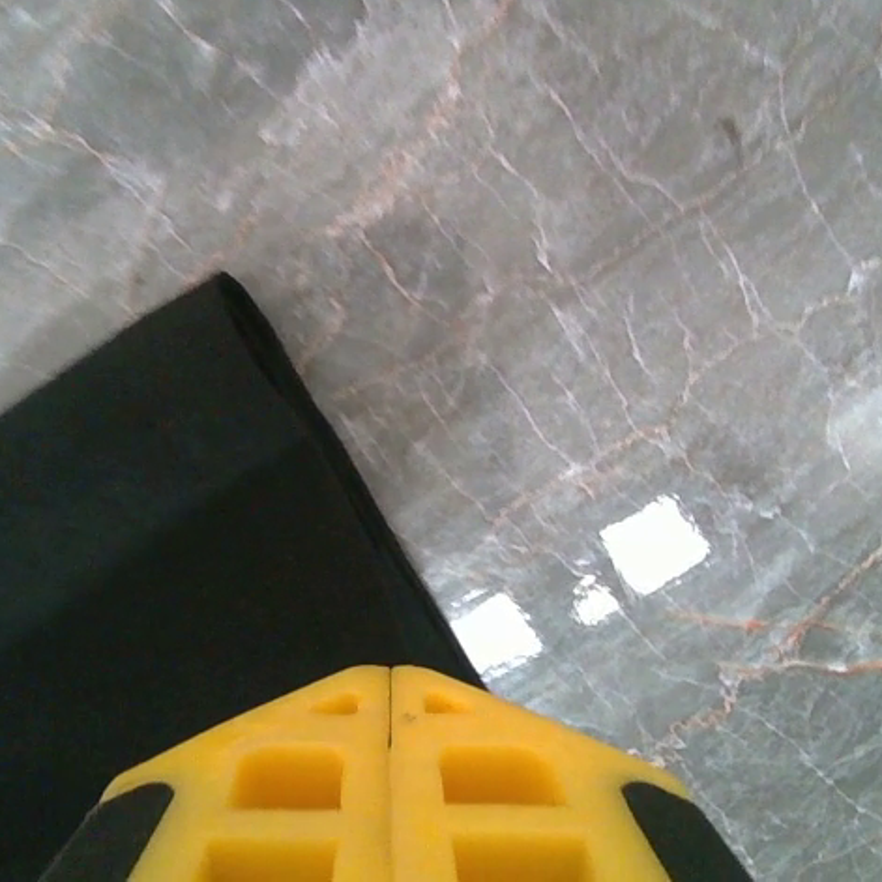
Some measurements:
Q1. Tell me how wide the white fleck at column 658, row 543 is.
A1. About 0.019 meters, judging by the image.

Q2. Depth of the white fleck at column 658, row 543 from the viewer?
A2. Its depth is about 0.155 meters.

